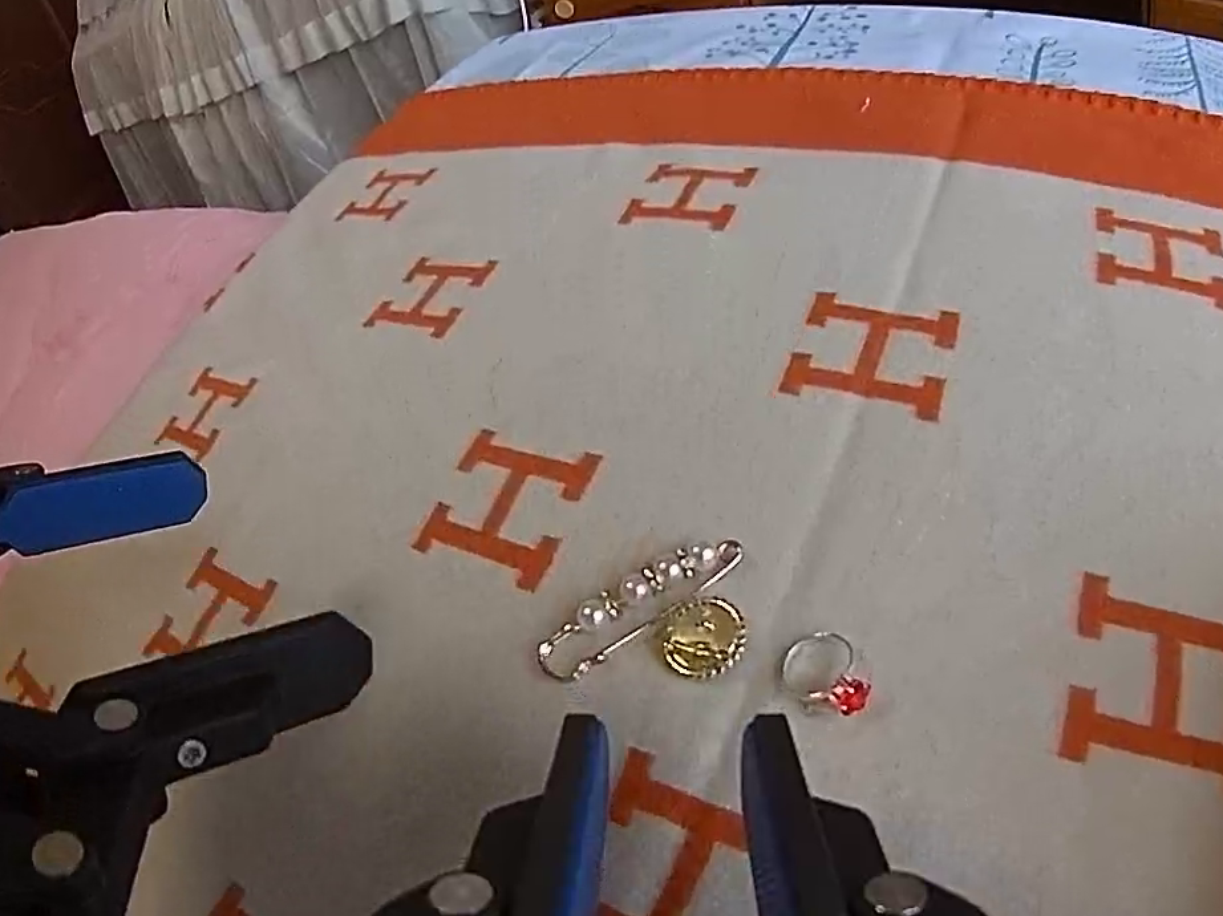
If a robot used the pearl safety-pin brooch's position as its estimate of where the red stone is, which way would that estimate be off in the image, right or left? Left.
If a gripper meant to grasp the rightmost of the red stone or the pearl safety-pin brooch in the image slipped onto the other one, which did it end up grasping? The pearl safety-pin brooch.
